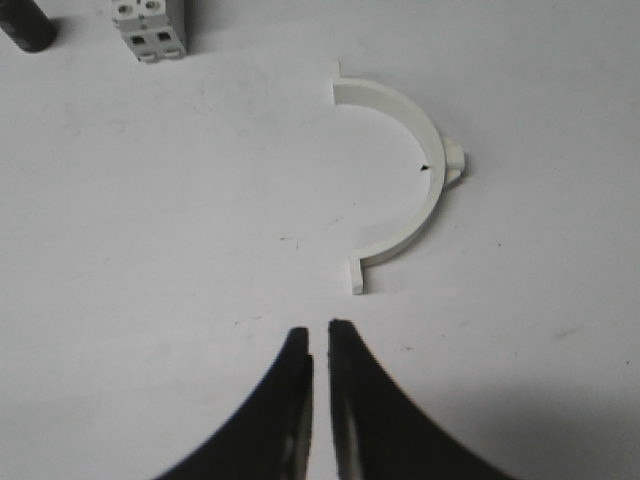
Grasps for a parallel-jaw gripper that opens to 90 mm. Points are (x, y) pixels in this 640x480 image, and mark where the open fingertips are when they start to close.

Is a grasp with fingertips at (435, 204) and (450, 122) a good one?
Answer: No

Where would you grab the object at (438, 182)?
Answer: [[410, 167], [478, 160]]

